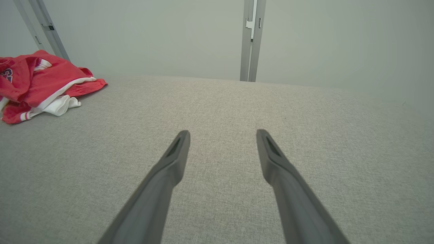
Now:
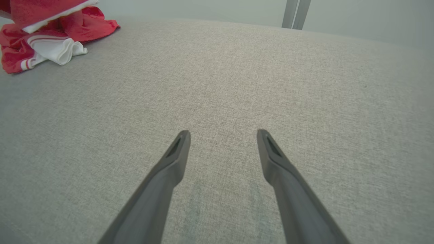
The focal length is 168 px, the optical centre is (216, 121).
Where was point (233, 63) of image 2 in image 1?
[197, 109]
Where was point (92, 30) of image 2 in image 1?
[84, 87]
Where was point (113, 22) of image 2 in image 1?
[102, 80]
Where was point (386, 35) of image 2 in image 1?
[317, 79]
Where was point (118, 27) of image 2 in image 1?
[106, 84]
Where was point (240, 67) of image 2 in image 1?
[202, 111]
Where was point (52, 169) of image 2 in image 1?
[56, 195]
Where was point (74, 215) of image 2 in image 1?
[77, 226]
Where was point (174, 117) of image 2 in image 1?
[154, 148]
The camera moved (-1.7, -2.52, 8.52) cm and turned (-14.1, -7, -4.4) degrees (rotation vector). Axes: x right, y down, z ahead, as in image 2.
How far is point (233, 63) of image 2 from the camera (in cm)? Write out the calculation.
Same point in image 1: (197, 109)
Lens distortion: small
With the camera's turn undone = (197, 109) rotated by (14.1, 7, 4.4) degrees = (220, 65)
Disparity in x = 220 - 233 = -13 px
Pixels from centre = 220 - 216 = 4 px
Depth = (focal length * move right - pixels from centre * move ahead) / disparity = (168 * (-1.7) - 4 * 8.52) / (-13) = (-285.6 - 34.08) / (-13) = -319.68 / (-13) = 24.6 cm
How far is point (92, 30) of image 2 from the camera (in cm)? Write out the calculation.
Same point in image 1: (84, 87)
Lens distortion: too large to triangulate
Estimated depth ~ 31.8 cm
